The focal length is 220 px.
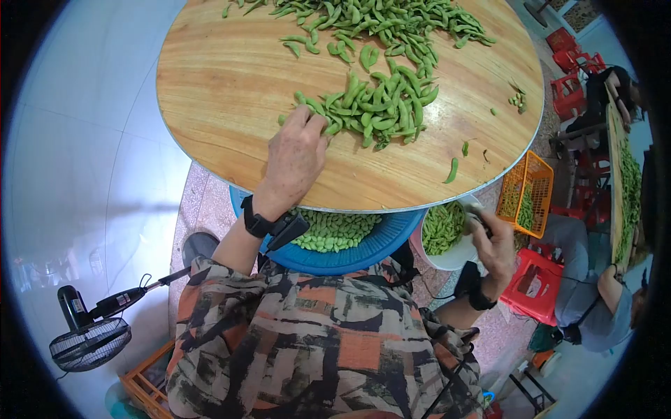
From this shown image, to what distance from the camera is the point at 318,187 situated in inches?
13.33

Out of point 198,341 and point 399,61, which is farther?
point 399,61

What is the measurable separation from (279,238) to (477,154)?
36.8 cm

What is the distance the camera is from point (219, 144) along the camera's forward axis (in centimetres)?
34.7

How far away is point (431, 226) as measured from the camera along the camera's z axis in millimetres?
840

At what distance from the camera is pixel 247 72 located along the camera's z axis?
343 mm

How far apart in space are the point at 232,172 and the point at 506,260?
0.47 m

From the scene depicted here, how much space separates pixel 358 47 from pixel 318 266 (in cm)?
41.9

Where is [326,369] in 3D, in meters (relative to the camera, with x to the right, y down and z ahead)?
(-0.006, 0.188, 0.183)

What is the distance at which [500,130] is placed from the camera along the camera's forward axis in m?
0.31

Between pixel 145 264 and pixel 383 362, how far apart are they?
1.50 m

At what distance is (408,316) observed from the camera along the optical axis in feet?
0.91

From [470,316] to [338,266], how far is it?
27.3cm

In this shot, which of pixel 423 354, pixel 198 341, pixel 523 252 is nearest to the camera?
pixel 198 341

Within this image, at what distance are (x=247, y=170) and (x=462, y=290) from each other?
44.8 cm

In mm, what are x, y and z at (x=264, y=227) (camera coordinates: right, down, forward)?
(-93, 37, 283)

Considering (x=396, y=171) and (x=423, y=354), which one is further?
(x=396, y=171)

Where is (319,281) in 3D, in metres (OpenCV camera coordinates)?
(-0.020, 0.130, 0.327)

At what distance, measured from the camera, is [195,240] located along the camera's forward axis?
115.3 cm

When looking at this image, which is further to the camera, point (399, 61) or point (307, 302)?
point (399, 61)

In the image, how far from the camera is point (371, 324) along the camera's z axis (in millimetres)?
259

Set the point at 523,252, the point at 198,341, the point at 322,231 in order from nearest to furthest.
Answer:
the point at 198,341, the point at 322,231, the point at 523,252

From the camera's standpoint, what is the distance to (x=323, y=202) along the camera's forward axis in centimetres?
33.8
